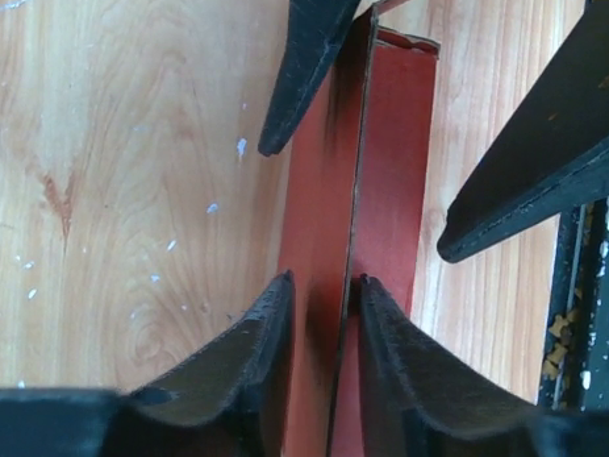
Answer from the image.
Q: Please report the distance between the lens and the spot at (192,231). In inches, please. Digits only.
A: 8.8
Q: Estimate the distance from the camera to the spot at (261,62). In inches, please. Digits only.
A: 8.7
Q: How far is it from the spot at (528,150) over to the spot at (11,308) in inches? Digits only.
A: 7.5
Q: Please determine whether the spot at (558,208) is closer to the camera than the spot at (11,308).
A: Yes
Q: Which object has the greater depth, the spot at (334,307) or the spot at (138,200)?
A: spot at (138,200)
